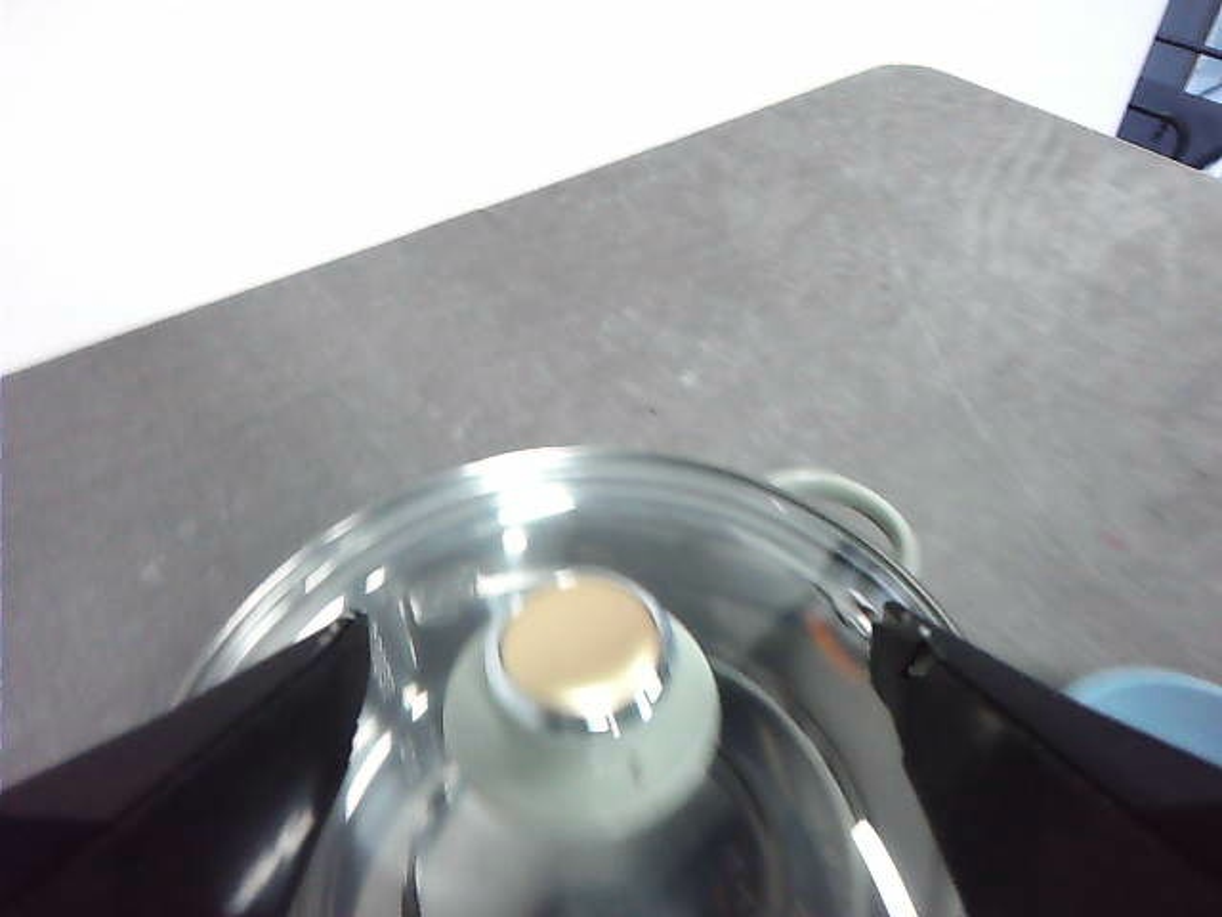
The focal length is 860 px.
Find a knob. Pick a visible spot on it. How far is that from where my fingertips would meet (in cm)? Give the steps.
Where the fingertips would meet: pixel (624, 635), depth ≈ 13.3 cm
Knob: pixel (583, 698), depth ≈ 19.9 cm
Ahead = object depth - fingertip depth = 19.9 - 13.3 = 6.6 cm
Right of the fingertips ≈ -0.9 cm
Down from the fingertips ≈ 2.8 cm
Total distance = √(ahead² + right² + down²) = √(6.6² + (-0.9)² + 2.8²) = 7.2 cm
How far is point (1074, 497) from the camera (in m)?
0.49
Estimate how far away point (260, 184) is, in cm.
61.3
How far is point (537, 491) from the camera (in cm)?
32.3
